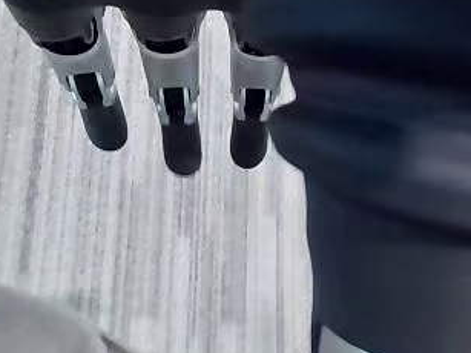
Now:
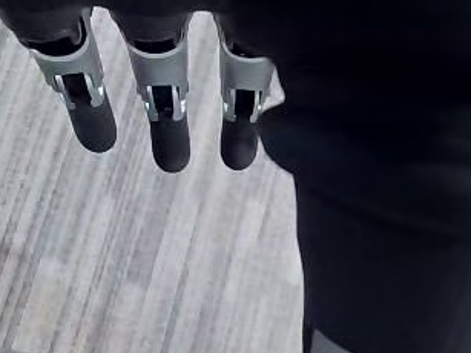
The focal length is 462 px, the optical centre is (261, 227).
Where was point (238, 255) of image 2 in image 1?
hidden
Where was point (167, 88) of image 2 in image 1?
moved
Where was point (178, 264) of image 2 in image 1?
[271, 291]
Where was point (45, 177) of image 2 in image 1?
[115, 234]
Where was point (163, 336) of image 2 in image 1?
out of view
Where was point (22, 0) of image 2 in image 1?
on the gripper
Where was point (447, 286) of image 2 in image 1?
on the gripper
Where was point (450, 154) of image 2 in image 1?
on the gripper
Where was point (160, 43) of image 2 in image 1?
moved
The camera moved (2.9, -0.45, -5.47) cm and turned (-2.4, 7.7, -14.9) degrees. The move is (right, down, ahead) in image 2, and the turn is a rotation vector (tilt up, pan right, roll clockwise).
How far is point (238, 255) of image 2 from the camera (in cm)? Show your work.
In image 1: hidden, so can't triangulate
Estimated depth ≈ 66.2 cm
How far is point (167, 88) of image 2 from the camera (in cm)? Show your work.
In image 1: it moved, so can't triangulate
Estimated depth ≈ 16.3 cm
